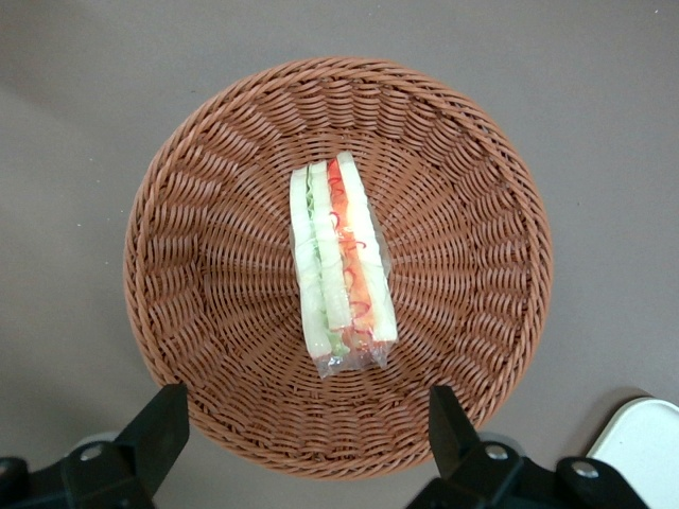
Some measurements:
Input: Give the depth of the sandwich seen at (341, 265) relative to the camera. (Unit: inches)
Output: 9.0in.
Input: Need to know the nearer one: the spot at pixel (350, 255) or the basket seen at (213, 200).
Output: The spot at pixel (350, 255).
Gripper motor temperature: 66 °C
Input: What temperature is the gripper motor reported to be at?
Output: 66 °C
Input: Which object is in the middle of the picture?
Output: A wrapped sandwich
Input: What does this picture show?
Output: A wrapped sandwich lies in a round woven basket on a grey surface, with black gripper fingers at the bottom edge and part of a white object at the lower right.
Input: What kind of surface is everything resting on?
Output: It is a plain, smooth grey surface.
